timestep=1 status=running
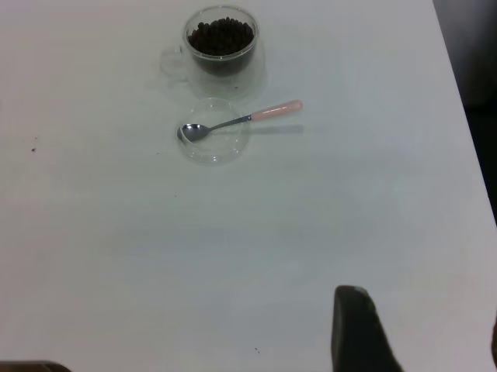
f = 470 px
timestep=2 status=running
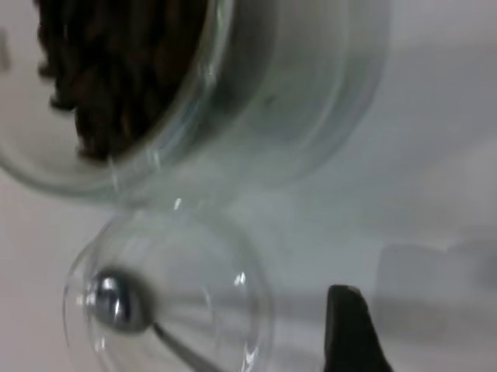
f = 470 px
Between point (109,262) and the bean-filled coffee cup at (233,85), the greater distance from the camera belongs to point (109,262).
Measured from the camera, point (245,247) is 184 mm away.
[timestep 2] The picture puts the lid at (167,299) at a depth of 205 mm.
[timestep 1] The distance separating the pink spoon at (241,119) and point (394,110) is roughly 185 mm.
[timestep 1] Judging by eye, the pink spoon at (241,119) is 564 mm from the camera.
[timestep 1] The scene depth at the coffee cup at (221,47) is 549 mm.
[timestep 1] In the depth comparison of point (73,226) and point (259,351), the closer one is point (259,351).
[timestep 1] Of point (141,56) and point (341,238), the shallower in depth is point (341,238).
